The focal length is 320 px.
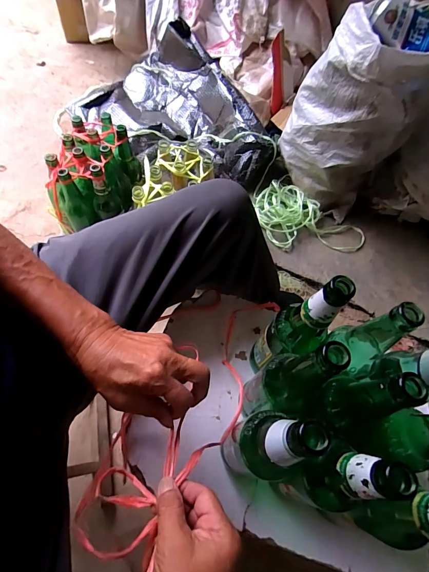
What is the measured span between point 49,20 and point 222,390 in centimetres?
163.5

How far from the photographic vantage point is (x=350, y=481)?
0.28 meters

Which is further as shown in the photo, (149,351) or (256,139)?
(256,139)

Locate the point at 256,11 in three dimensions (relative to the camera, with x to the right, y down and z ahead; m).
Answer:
(0.143, -0.941, 1.110)

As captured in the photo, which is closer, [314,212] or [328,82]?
[328,82]

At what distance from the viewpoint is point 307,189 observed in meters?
1.00

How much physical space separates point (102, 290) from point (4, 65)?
1.29 m

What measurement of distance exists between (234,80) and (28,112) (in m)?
0.71

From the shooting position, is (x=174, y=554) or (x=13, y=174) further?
(x=13, y=174)

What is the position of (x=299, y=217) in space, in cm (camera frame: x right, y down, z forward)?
(25.9, -20.7, 98.6)

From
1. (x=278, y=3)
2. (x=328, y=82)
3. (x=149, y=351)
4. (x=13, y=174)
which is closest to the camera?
(x=149, y=351)

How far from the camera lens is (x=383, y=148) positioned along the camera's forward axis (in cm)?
83.5

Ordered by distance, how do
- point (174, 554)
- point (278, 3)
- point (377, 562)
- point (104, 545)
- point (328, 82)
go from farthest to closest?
1. point (278, 3)
2. point (328, 82)
3. point (104, 545)
4. point (377, 562)
5. point (174, 554)

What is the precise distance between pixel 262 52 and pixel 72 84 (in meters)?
0.70

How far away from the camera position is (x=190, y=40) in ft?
3.64

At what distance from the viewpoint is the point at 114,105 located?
1.12 metres

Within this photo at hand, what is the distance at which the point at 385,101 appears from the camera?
727 millimetres

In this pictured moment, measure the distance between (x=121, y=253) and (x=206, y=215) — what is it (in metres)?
0.12

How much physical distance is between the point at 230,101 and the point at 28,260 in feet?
3.03

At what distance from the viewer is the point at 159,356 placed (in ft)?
1.07

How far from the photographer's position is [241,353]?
0.54 metres

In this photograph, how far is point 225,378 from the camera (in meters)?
0.51

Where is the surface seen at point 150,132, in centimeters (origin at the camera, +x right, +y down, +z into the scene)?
(-21.2, -50.4, 106.5)
